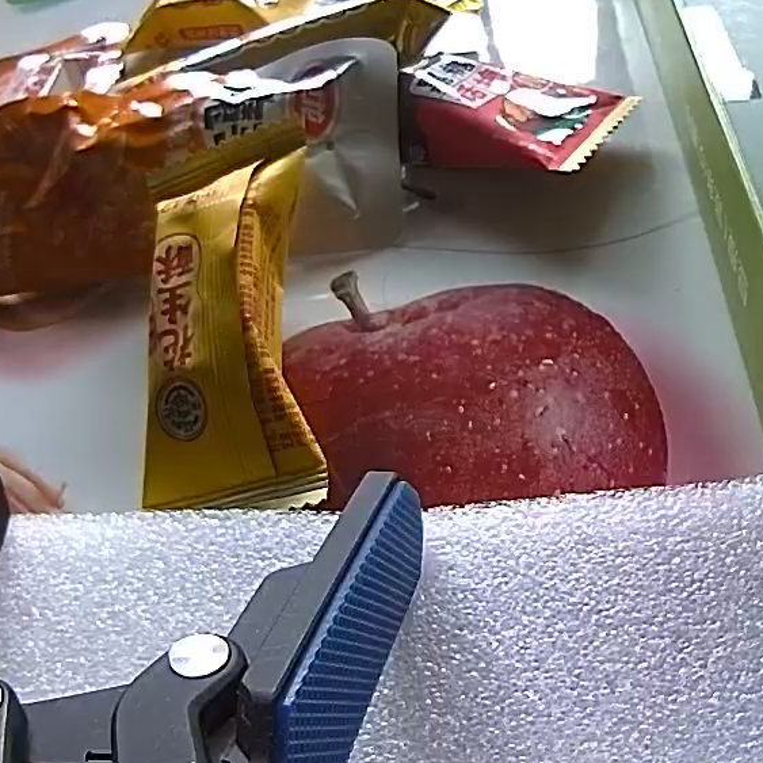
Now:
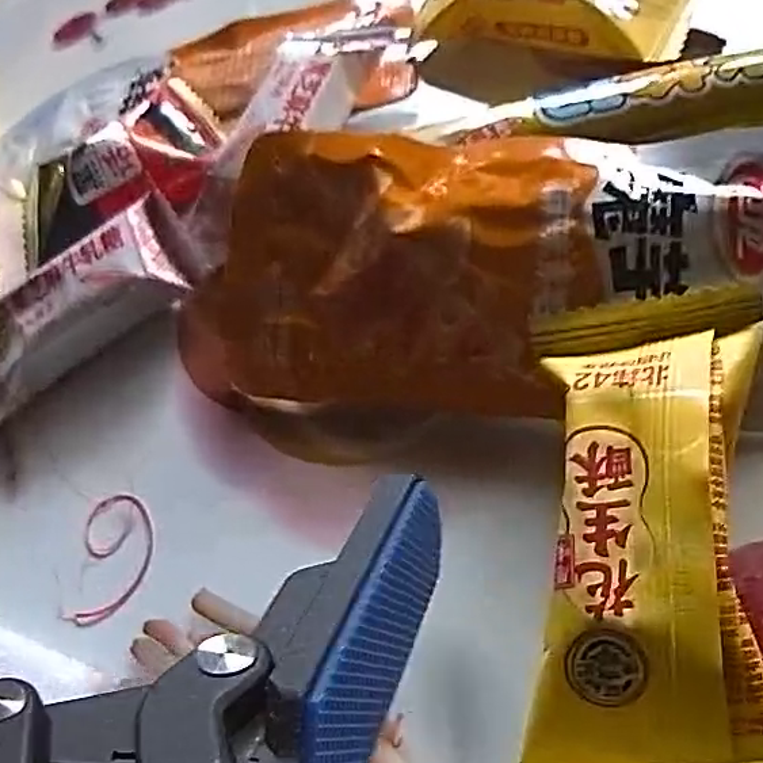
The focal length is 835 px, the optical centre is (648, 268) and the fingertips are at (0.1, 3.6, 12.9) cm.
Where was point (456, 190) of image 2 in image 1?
[118, 118]
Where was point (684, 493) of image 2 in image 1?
[220, 267]
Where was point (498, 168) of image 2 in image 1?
[146, 98]
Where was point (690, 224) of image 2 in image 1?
[268, 111]
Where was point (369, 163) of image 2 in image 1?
[65, 111]
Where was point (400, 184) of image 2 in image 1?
[84, 121]
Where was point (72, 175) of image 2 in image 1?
out of view
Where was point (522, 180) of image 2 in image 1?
[161, 103]
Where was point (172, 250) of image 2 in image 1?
out of view
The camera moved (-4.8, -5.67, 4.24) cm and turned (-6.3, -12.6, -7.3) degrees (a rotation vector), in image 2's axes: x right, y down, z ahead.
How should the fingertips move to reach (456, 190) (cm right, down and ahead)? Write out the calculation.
In image 1: (118, 118)
Lens distortion: too large to triangulate
Estimated depth: about 14.7 cm
Right of the camera = (x - centre x) * depth / focal length = (456 - 648) * 14.7 / 835 = -3.4 cm
Down from the camera = (y - centre y) * depth / focal length = (190 - 268) * 14.7 / 835 = -1.4 cm
From the fingertips = (right, down, depth) - fingertips = (-3.4, -1.4, 14.7) - (0.1, 3.6, 12.9) = (-3.5, -5.0, 1.8) cm
Would closing now pinch that exact spot? no
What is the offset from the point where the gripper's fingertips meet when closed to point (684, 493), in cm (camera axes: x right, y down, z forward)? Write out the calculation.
In image 1: (220, 267)
Lens distortion: noticeable, but triangulation still works here
Without the rotation = (220, 267) rotated by (6.3, 12.6, 7.3) degrees = (437, 139)
Disparity in y = 139 - 493 = -354 px
Pixels from centre = 139 - 268 = -129 px
Depth = (focal length * move down - pixels from centre * move ahead) / disparity = (835 * (-5.67) - (-129) * 4.24) / (-354) = (-4734.45 - (-546.96)) / (-354) = -4187.49 / (-354) = 11.8 cm
Right of the camera = (x - centre x) * depth / focal length = (684 - 648) * 11.8 / 835 = 0.5 cm
Down from the camera = (y - centre y) * depth / focal length = (493 - 268) * 11.8 / 835 = 3.2 cm
From the fingertips = (right, down, depth) - fingertips = (0.5, 3.2, 11.8) - (0.1, 3.6, 12.9) = (0.4, -0.4, -1.1) cm
Would closing now pinch that exact spot? yes
